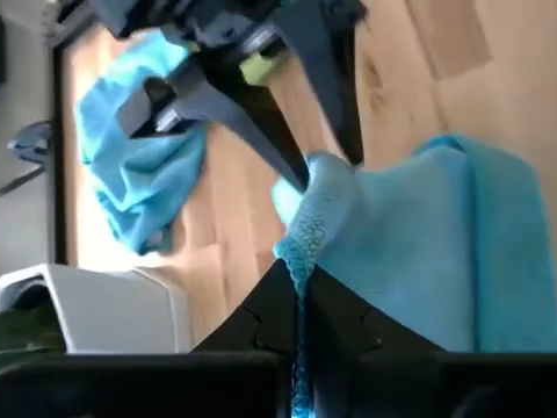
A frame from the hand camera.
How far off is point x=65, y=69 from whoever took this picture? Answer in a sentence. Answer: It's roughly 576mm from the lens.
So how far away from us is point x=489, y=322 in this picture? Tell me briefly. Answer: Maybe 182mm.
Does the camera see point x=246, y=309 at a greater distance than point x=60, y=308? Answer: no
Please tell me the depth of point x=237, y=240 as seen from the camera. Answer in a sentence. Answer: It's roughly 357mm from the lens.
